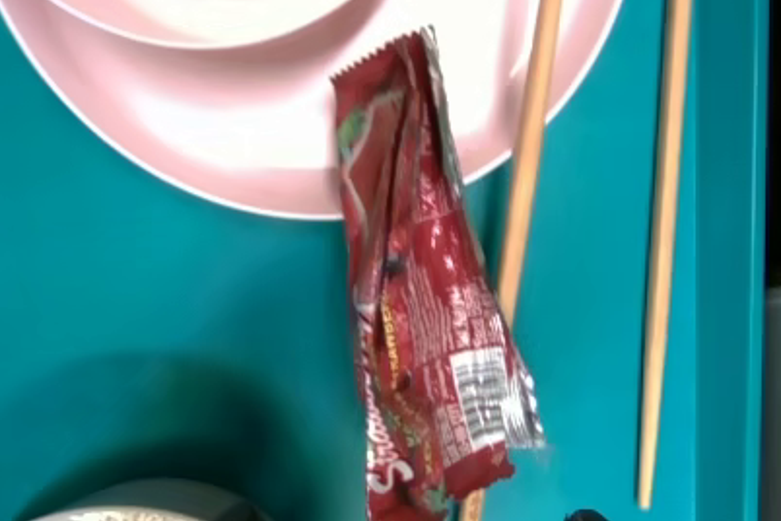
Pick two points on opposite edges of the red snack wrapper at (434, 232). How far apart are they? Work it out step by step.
Real size ≈ 13.0 cm
Edges: (418, 34), (457, 499)
Size in the image = sqrt((457 - 418)^2 + (499 - 34)^2) = 467 px
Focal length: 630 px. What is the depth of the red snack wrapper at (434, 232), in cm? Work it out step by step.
Distance = focal length * real size / size in the image = 630 * 13.0 / 467 = 17.5 cm
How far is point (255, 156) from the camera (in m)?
0.19
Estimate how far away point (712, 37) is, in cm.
20.7
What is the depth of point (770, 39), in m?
0.20
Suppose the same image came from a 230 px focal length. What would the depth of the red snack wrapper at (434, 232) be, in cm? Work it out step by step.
Distance = focal length * real size / size in the image = 230 * 13.0 / 467 = 6.4 cm
